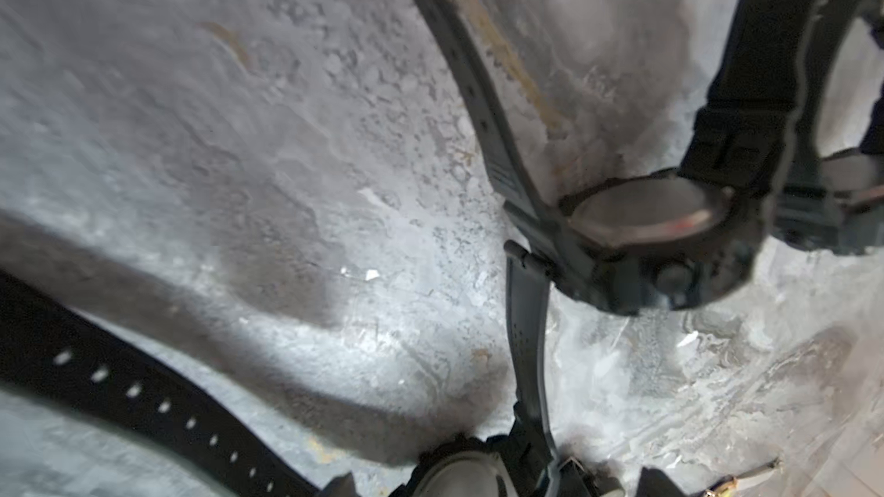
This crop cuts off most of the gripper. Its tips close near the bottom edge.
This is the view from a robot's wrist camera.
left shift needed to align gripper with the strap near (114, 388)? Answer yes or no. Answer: yes
